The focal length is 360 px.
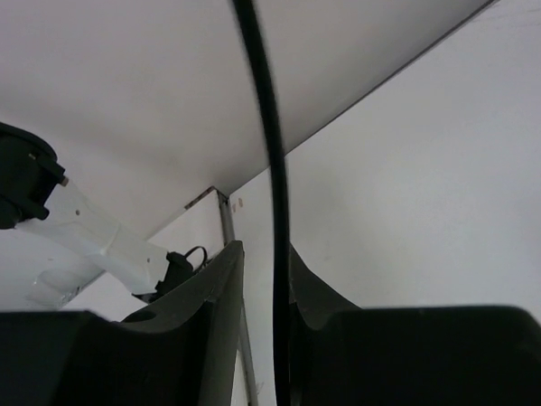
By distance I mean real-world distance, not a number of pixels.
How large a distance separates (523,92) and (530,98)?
15mm

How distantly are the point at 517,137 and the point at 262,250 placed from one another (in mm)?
405

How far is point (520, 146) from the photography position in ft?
1.423

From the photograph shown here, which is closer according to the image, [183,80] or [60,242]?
[60,242]

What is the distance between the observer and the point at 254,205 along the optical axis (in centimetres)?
70.3

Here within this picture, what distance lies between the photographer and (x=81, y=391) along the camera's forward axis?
0.030 meters

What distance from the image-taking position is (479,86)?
52.4 centimetres

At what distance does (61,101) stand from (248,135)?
35.9 centimetres

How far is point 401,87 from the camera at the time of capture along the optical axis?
0.629m

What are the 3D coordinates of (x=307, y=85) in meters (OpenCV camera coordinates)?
(0.077, -0.244, 0.738)

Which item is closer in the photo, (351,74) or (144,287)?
(144,287)

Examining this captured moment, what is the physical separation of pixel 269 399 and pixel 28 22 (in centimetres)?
64.5

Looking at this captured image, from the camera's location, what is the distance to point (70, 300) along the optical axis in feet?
3.135

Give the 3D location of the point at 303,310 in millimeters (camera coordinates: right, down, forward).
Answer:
(7, 22, 75)

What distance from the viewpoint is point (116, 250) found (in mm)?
464

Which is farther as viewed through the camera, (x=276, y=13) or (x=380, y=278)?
(x=276, y=13)

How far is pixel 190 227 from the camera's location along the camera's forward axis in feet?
2.601

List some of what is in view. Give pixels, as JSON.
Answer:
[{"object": "cable", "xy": [264, 98]}]
